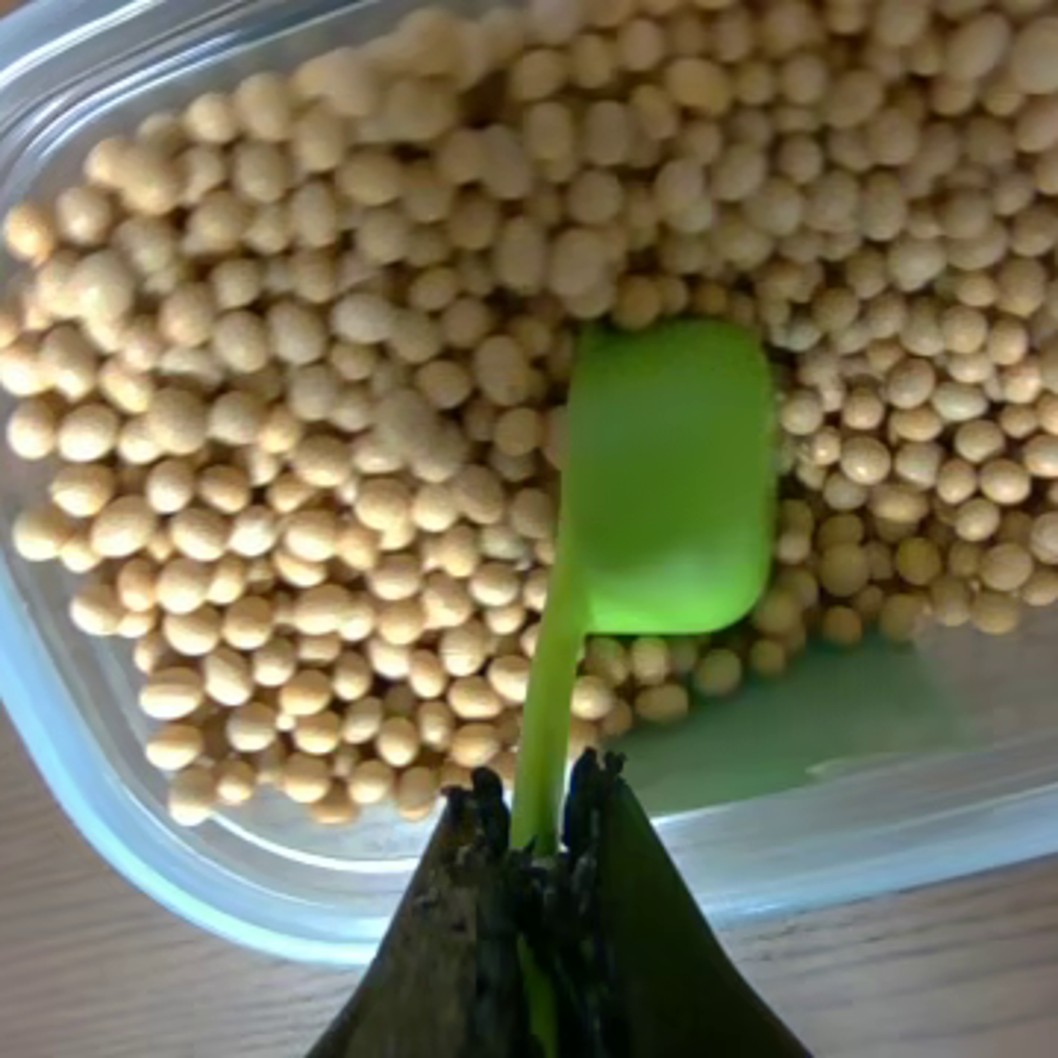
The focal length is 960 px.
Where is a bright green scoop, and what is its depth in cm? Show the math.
Pixel: (671, 480)
Opposite edges: (553, 575), (754, 604)
Size in pixels = sqrt((754 - 553)^2 + (604 - 575)^2) = 203 px
Real size: about 2.5 cm
Depth = focal length * real size / size in pixels = 960 * 2.5 / 203 = 11.8 cm
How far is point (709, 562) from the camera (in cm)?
11.1
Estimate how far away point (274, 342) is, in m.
0.113
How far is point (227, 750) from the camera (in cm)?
12.4
